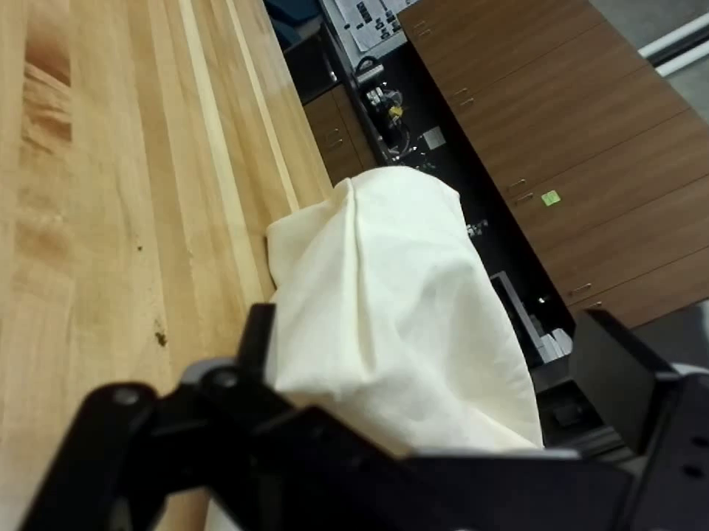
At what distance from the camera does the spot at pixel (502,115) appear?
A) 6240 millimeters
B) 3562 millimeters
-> B
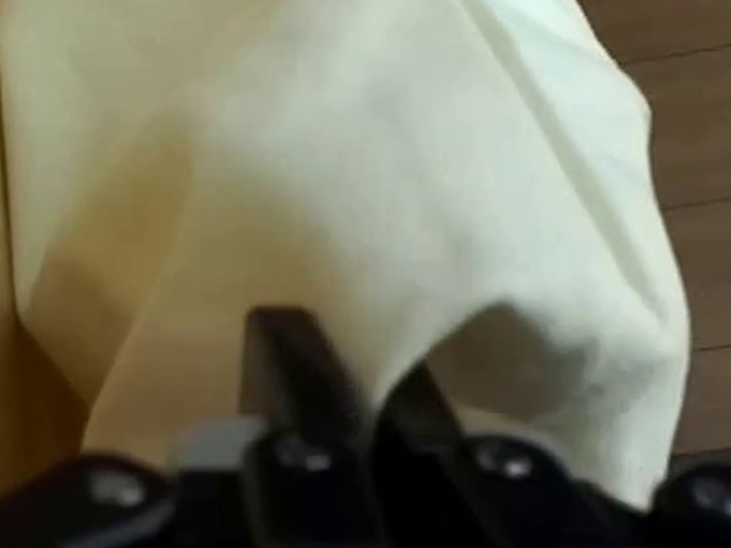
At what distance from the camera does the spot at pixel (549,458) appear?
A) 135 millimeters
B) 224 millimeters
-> A
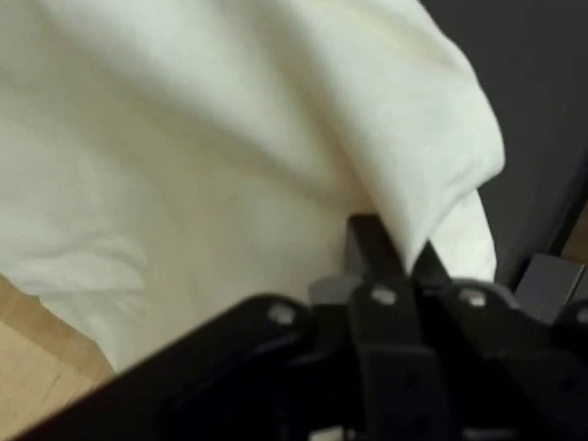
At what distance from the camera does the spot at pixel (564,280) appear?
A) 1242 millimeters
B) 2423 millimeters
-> B
